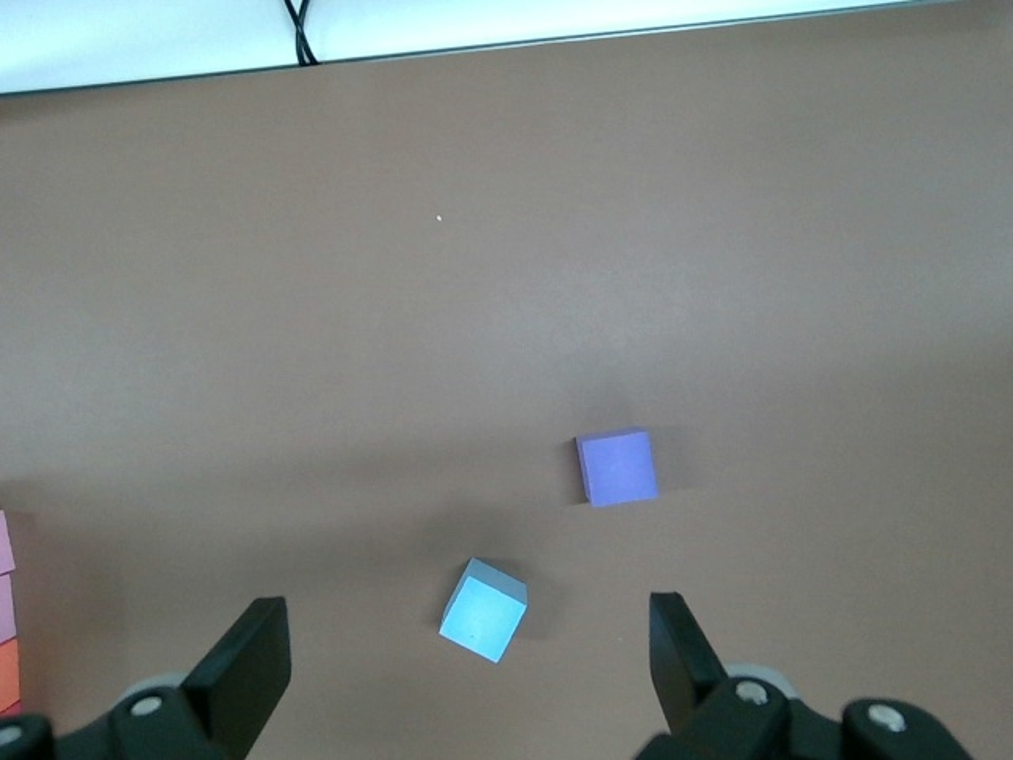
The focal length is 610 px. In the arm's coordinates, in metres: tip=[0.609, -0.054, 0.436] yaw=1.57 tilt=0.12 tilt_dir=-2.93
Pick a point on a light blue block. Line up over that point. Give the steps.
Light blue block: pixel (486, 605)
Where the gripper would land: (507, 445)
Gap right in the picture: about -0.019 m
Gap up in the picture: about -0.138 m
Picture right, in the arm's axes = (cos(yaw), sin(yaw)) = (cos(1.57), sin(1.57)) = (0.001, 1.000)
Picture up, in the arm's axes = (-sin(yaw), cos(yaw)) = (-1.000, 0.001)
Move = gap right * picture right + gap up * picture up = -0.019 * (0.001, 1.000) + (-0.138) * (-1.000, 0.001) = (0.138, -0.019) m
Target = tip + move = (0.609, -0.054) + (0.138, -0.019) = (0.747, -0.073) m
Length of the move = sqrt(0.138^2 + (-0.019)^2) = 0.139 m
Lined up before the move (within 0.02 m)? 0.139 >= 0.02, so no
